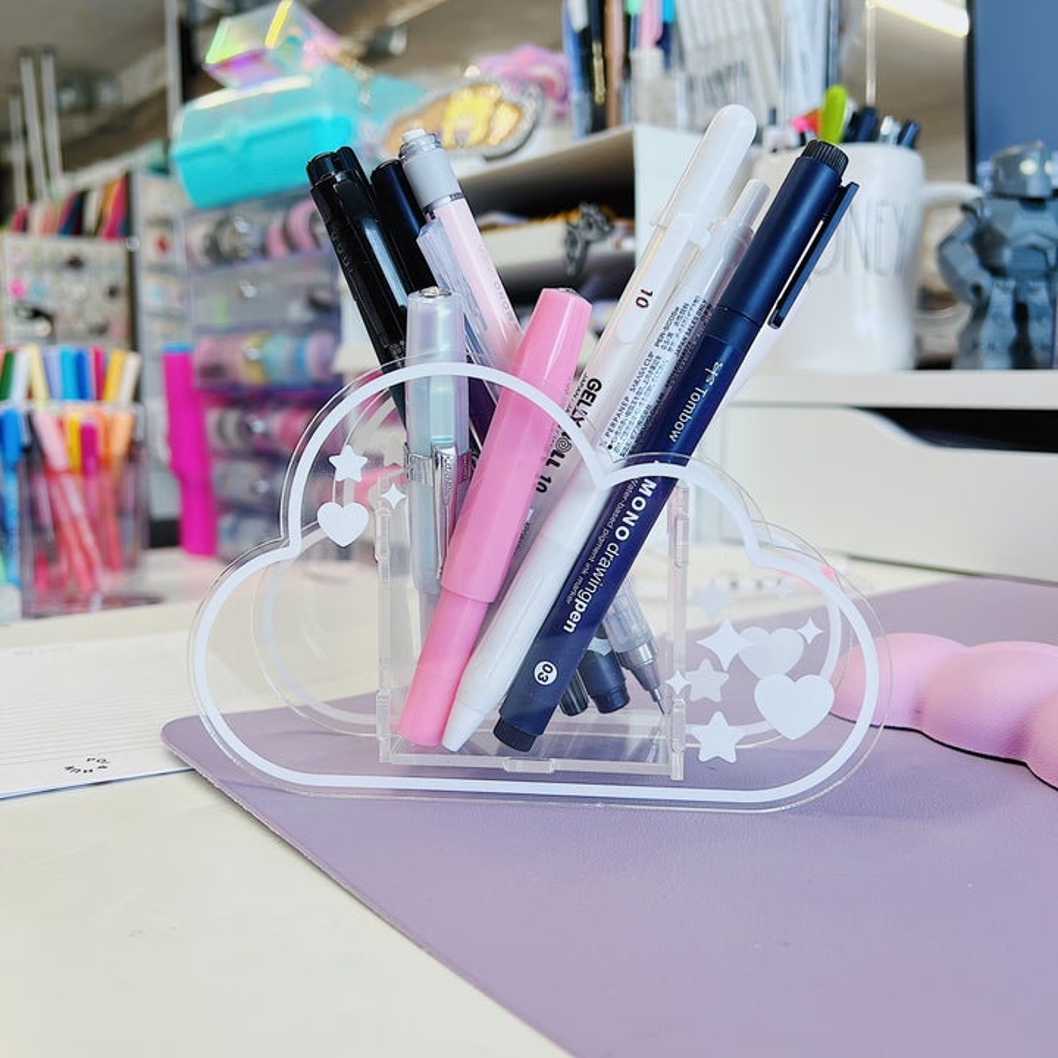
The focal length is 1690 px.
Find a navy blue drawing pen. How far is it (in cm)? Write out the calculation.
Position in the image: (679, 426)
Edges: (507, 744), (838, 149)
Apparent span = √((838 − 507)² + (744 − 149)²) = 681 px
Real span ≈ 13.1 cm
Distance from the camera = focal length × real span / apparent span = 1690 × 13.1 / 681 = 32.5 cm
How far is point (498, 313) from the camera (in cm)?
34.2
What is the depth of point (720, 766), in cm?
34.6
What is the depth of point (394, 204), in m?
0.34
